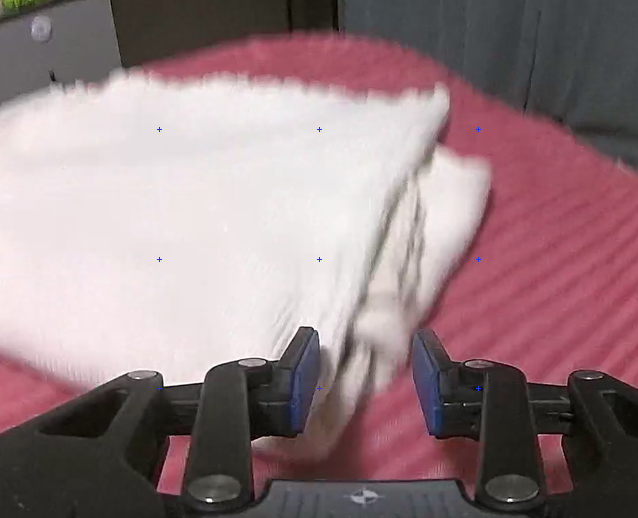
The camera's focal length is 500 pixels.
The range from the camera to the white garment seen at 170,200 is 26.9 cm.
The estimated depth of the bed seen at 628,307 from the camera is 21.5 cm.
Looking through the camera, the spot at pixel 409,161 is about 26.5 cm away.
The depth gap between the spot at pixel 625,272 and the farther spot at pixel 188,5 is 137.3 cm.
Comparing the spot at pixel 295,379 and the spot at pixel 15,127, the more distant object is the spot at pixel 15,127.
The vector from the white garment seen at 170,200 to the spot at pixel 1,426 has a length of 15.0 cm.
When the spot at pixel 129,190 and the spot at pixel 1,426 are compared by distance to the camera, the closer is the spot at pixel 1,426.
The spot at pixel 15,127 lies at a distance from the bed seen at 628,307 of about 49.8 cm.
